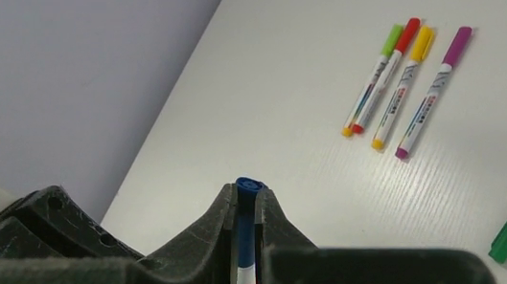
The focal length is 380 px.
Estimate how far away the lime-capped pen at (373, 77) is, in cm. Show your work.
Actual size ≈ 13.9 cm
Edges: (345, 135), (399, 25)
Apparent size = √((399 - 345)² + (135 - 25)²) = 123 px
Distance = focal length × actual size / apparent size = 380 × 13.9 / 123 = 42.9 cm
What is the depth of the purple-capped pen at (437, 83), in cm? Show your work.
Actual size ≈ 14.2 cm
Edges: (399, 158), (467, 26)
Apparent size = √((467 - 399)² + (158 - 26)²) = 148 px
Distance = focal length × actual size / apparent size = 380 × 14.2 / 148 = 36.5 cm
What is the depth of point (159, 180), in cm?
66.0
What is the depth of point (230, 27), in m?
0.74
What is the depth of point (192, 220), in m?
0.54
